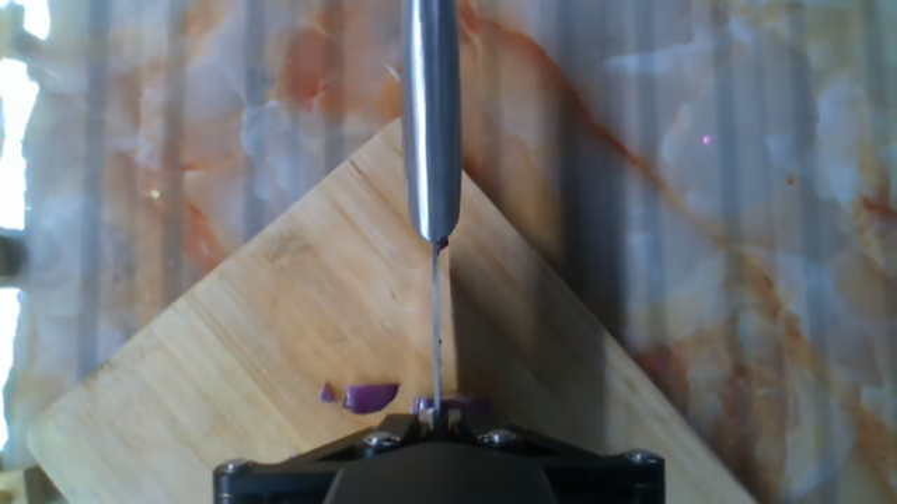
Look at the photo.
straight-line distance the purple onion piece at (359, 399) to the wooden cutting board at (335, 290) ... 2.0 inches.
